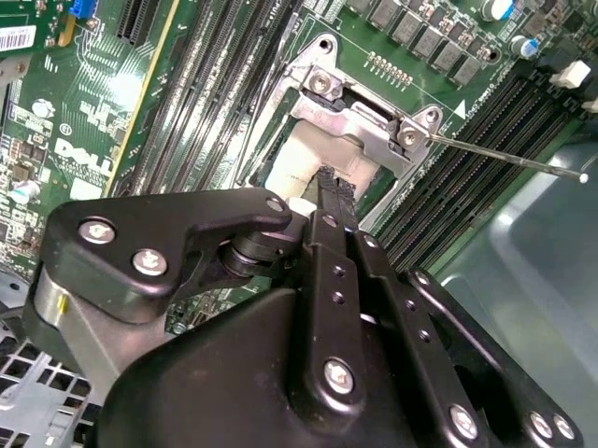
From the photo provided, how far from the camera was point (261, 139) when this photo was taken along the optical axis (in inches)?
6.57

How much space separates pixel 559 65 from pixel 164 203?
14.9 cm

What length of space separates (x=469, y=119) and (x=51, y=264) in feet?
0.543

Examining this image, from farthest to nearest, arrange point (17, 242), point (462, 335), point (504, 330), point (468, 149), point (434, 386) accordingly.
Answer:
point (17, 242) → point (504, 330) → point (468, 149) → point (462, 335) → point (434, 386)

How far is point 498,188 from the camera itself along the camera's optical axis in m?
0.180

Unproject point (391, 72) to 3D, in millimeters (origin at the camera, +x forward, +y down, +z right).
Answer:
(154, -62, 39)

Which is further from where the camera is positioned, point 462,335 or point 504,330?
point 504,330

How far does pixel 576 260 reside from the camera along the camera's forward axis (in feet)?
0.483

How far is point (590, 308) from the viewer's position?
0.135 meters

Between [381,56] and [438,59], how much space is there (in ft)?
0.073

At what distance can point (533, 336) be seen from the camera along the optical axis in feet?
0.485

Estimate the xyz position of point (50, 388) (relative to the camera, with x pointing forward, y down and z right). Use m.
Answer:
(0.232, 0.106, -0.156)

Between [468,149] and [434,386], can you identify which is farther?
[468,149]

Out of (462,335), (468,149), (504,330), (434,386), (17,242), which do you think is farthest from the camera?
(17,242)

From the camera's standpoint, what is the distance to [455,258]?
20.4cm

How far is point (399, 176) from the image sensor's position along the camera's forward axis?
16.5cm

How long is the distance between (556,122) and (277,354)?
16.6 centimetres

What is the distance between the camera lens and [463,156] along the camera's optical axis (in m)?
0.174

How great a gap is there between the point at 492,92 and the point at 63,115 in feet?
0.616

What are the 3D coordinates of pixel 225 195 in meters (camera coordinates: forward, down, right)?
(0.105, -0.008, -0.020)

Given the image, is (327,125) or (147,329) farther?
(327,125)

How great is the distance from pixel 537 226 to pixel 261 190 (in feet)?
0.442

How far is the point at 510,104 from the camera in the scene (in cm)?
16.0
